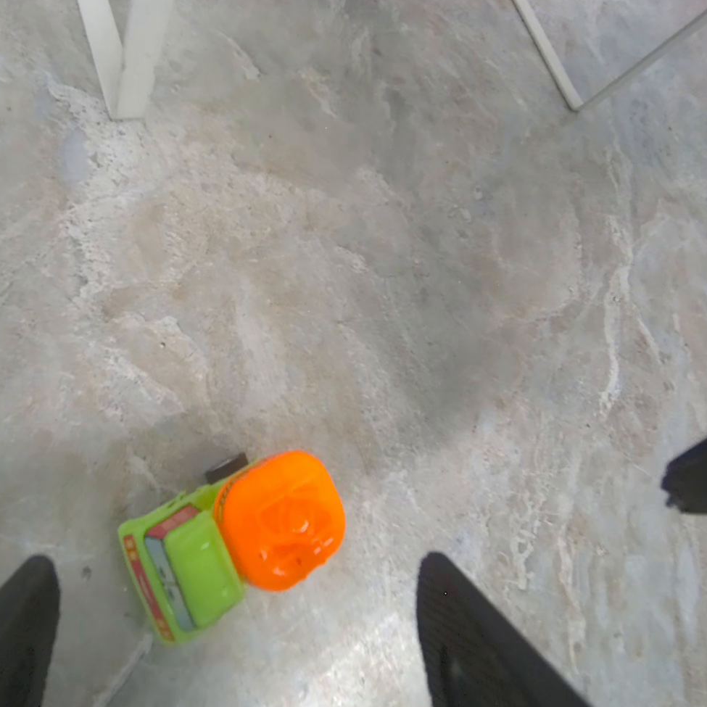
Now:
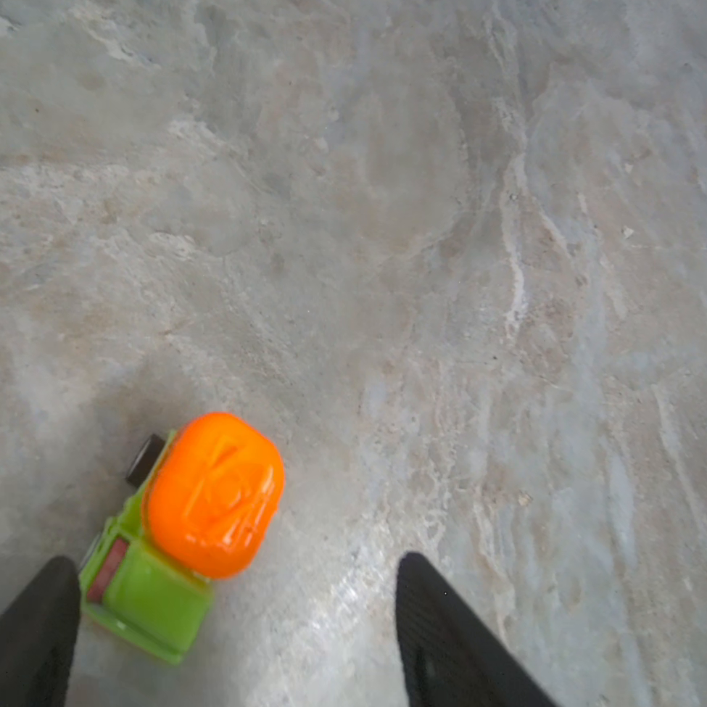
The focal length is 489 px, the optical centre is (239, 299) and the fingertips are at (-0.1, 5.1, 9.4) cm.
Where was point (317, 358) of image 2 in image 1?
[446, 378]
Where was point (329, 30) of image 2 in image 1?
[481, 129]
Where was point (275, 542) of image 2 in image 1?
[399, 507]
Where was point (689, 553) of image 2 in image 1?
out of view
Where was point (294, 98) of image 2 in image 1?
[448, 174]
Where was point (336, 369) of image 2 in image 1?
[460, 391]
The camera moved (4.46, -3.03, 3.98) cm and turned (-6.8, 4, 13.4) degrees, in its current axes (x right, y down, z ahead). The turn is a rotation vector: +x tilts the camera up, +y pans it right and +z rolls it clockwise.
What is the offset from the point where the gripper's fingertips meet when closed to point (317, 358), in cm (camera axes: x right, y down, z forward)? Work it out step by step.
Match in image 1: (446, 378)
Lens distortion: small
Without the rotation = (446, 378) rotated by (6.8, -4, -13.4) degrees = (411, 274)
Parallax in x = 411 - 317 = 94 px
Pixels from centre = 411 - 239 = 172 px
Depth = (focal length · move right - pixels from centre · move ahead) / parallax = (489 · 4.46 - 172 · 3.98) / 94 = (2180.94 - 684.56) / 94 = 1496.38 / 94 = 15.9 cm
Right of the camera = (x - centre x) · depth / focal length = (317 - 239) · 15.9 / 489 = 2.5 cm
Down from the camera = (y - centre y) · depth / focal length = (358 - 299) · 15.9 / 489 = 1.9 cm
Offset = (right, down, depth) - fingertips = (2.5, 1.9, 15.9) - (-0.1, 5.1, 9.4) = (2.6, -3.2, 6.5) cm
Between the fingers? no
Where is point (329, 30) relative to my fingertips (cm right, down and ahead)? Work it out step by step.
Match in image 1: (481, 129)
Lens distortion: small
Without the rotation = (481, 129) rotated by (6.8, -4, -13.4) degrees = (399, 17)
Parallax in x = 399 - 329 = 70 px
Pixels from centre = 399 - 239 = 160 px
Depth = (focal length · move right - pixels from centre · move ahead) / parallax = (489 · 4.46 - 160 · 3.98) / 70 = (2180.94 - 636.8) / 70 = 1544.14 / 70 = 22.1 cm
Right of the camera ≈ 4.1 cm
Down from the camera ≈ -11.4 cm
Offset = (right, down, depth) - fingertips = (4.1, -11.4, 22.1) - (-0.1, 5.1, 9.4) = (4.2, -16.5, 12.7) cm
Between the fingers? no
